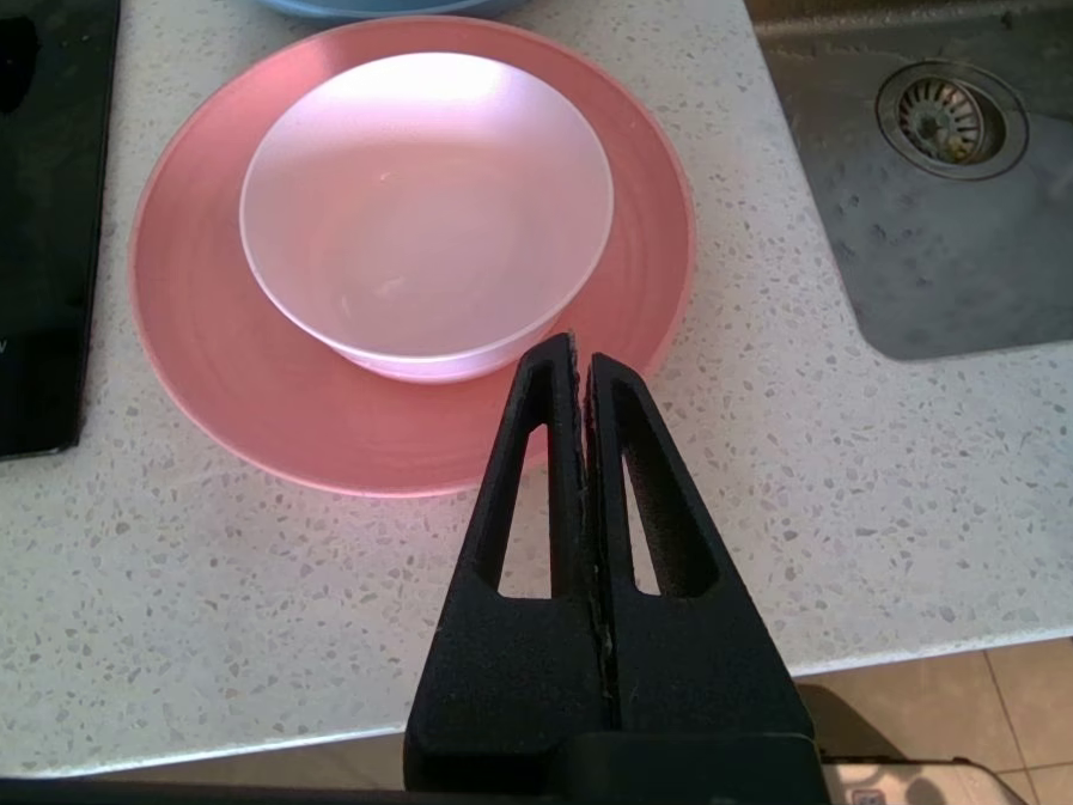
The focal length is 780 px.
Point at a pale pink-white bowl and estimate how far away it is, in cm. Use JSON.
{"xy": [428, 178], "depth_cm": 28.6}
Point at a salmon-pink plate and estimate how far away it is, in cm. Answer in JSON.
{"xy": [354, 433], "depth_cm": 25.3}
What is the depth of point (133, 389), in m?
0.281
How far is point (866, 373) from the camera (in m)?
0.274
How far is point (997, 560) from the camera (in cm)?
24.8
